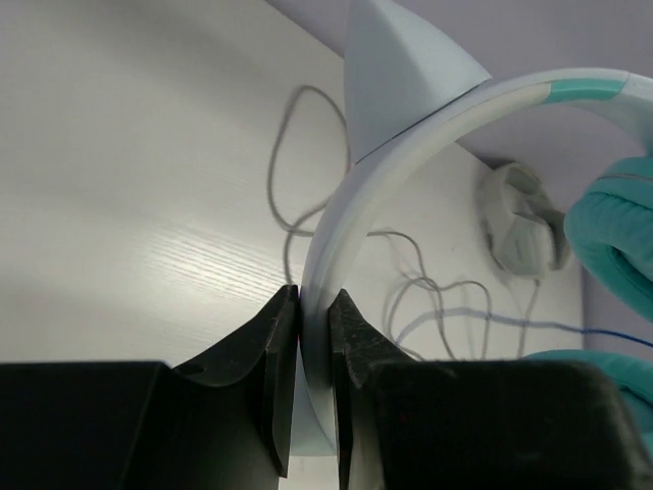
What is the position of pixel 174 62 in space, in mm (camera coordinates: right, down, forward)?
(-157, -191, 402)

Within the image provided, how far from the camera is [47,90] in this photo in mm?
332

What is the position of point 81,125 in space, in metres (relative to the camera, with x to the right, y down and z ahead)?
(-0.216, -0.109, 0.343)

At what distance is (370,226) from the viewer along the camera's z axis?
4.63 inches

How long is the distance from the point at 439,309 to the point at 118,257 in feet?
1.408

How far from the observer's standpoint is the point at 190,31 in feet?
1.370

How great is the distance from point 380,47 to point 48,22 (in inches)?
14.48

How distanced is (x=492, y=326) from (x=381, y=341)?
0.634 meters

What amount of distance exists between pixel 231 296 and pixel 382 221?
238 millimetres

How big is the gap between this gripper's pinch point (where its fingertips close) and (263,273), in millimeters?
284

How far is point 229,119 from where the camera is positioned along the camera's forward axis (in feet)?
1.409

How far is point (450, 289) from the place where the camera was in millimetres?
609

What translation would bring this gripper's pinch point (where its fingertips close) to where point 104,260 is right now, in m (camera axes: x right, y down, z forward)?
(-0.186, -0.008, 0.189)

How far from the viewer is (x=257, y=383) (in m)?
0.070

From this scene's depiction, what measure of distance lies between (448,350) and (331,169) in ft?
1.029

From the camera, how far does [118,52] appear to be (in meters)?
0.371

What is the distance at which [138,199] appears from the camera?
36.2cm

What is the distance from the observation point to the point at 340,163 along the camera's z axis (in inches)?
20.28

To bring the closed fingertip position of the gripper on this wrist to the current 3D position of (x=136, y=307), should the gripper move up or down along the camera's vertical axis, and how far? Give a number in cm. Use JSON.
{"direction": "down", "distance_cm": 3.4}

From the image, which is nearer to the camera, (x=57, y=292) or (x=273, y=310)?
(x=273, y=310)

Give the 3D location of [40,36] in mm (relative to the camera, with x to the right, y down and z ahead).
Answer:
(-245, -182, 335)

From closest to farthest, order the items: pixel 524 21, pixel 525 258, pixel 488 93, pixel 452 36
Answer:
pixel 488 93
pixel 524 21
pixel 452 36
pixel 525 258

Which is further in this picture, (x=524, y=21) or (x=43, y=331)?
(x=524, y=21)

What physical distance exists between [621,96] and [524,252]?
1.875 ft

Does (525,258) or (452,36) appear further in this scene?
(525,258)

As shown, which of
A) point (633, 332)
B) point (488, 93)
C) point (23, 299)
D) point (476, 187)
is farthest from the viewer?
point (633, 332)

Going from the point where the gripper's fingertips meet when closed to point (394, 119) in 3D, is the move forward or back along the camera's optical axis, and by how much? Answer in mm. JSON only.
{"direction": "back", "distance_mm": 33}
